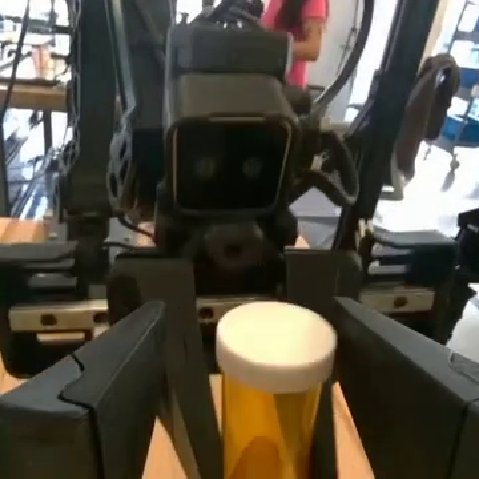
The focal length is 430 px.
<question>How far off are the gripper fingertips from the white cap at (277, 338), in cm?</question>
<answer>2</answer>
